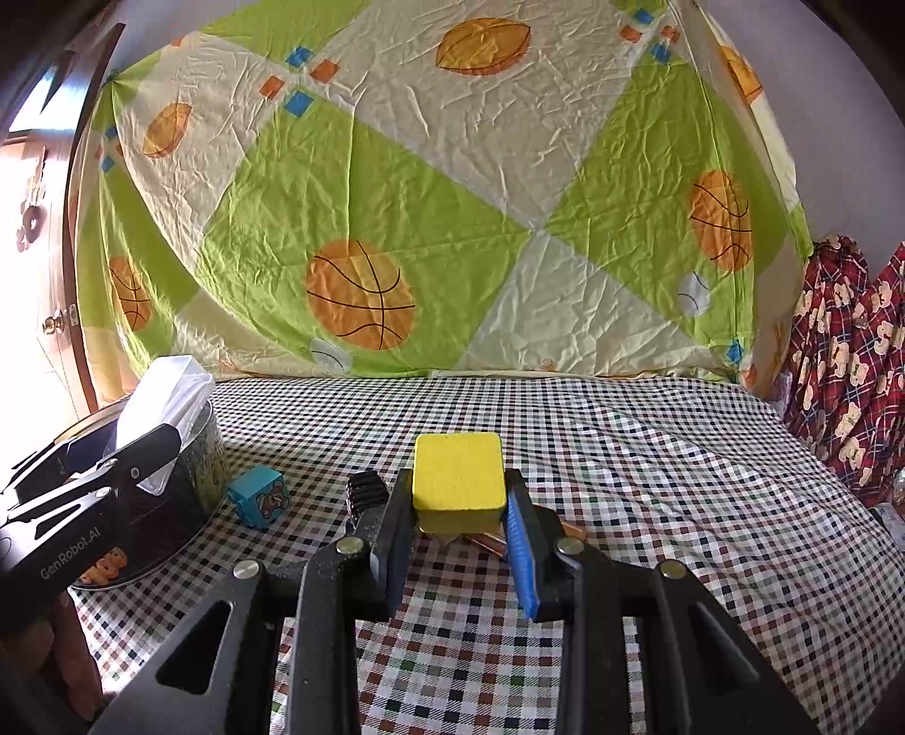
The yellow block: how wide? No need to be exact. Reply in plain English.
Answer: Width-wise, the yellow block comes in at 3 centimetres.
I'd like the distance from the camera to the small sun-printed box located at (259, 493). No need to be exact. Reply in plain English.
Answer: In this image, the depth of the small sun-printed box located at (259, 493) is roughly 22 centimetres.
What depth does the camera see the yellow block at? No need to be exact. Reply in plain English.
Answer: Seen from the camera, the yellow block lies at a depth of 11 centimetres.
